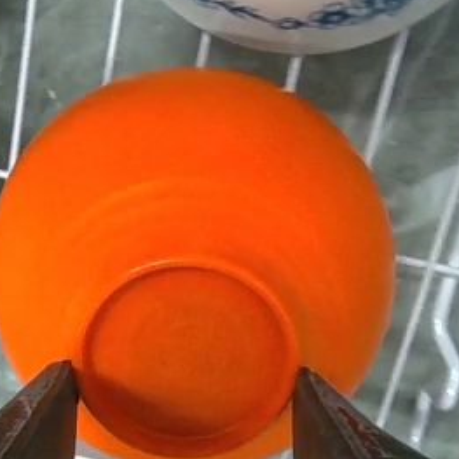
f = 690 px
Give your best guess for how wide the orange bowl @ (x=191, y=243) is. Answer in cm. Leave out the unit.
8.4
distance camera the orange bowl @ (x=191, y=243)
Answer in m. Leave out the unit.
0.139
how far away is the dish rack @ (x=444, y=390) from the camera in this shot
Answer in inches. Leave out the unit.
10.0
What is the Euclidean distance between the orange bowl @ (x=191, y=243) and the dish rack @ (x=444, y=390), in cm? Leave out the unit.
15.6
